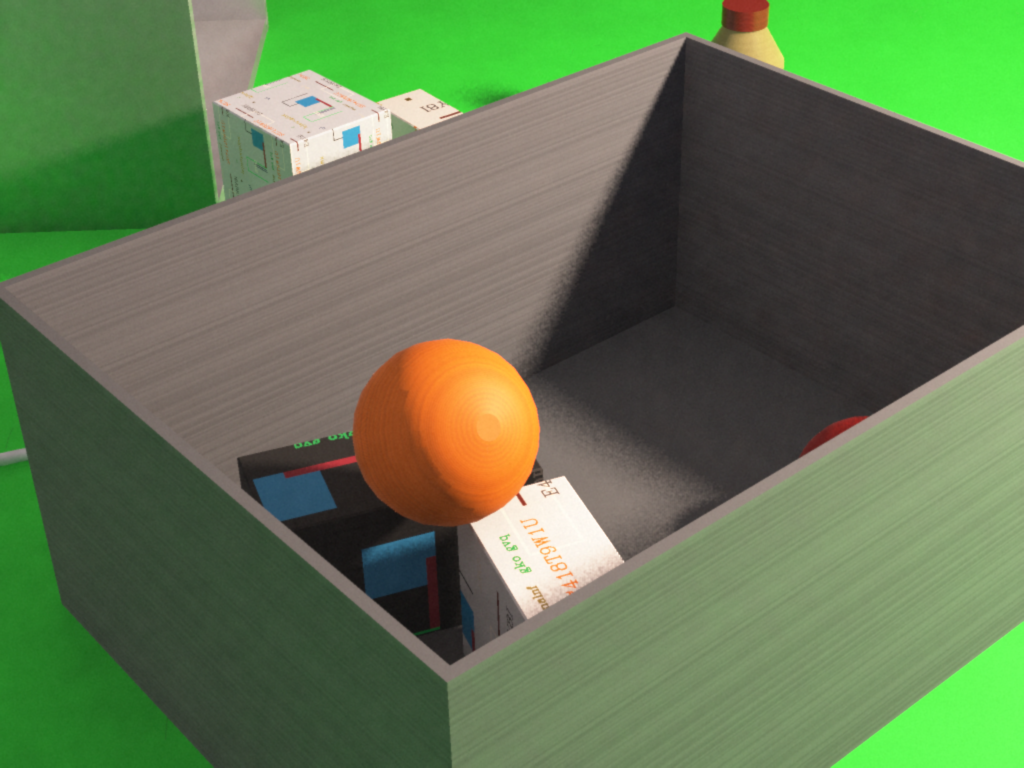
Operator: The spot at pixel (224, 374) closer than 2000 mm to the lens?
Robot: Yes
Operator: How far does the camera sit from the spot at pixel (106, 508)? Answer in a sentence.
Robot: It's 642 mm away.
Operator: Compute the depth of the spot at pixel (706, 406) in camera coordinates. Answer in a sentence.
Robot: The depth is 864 mm.
Operator: What distance separates the spot at pixel (43, 439) from the spot at pixel (412, 406)? Tell me briefly.
Robot: approx 171 mm
Operator: How much distance separates the camera from the spot at pixel (400, 683)? Tell me briefly.
Robot: Approximately 485 mm.
Operator: Find the depth of the spot at pixel (933, 612). Tell me briefly.
Robot: Somewhere near 656 mm.
Operator: What's the z-distance of the spot at pixel (43, 439) from the camera? Tell me briefly.
Robot: Somewhere near 672 mm.
Operator: please estimate depth for the spot at pixel (412, 406)
Tell me briefly.
Robot: Close to 607 mm.
